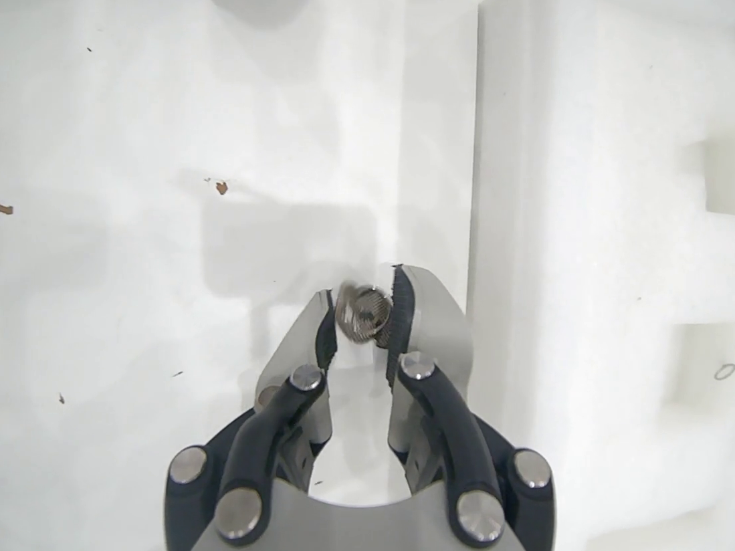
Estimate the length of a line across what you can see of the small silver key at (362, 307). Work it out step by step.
Physical span ≈ 2.5 cm
Edges: (358, 344), (366, 286)
Apparent span = √((366 − 358)² + (344 − 286)²) = 59 px
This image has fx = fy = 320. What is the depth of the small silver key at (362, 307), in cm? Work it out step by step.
Distance = focal length × physical span / apparent span = 320 × 2.5 / 59 = 13.6 cm
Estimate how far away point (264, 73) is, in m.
0.121
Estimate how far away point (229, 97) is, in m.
0.120
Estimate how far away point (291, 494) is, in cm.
6.2
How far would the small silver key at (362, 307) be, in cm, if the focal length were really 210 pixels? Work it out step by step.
Distance = focal length × physical span / apparent span = 210 × 2.5 / 59 = 8.9 cm
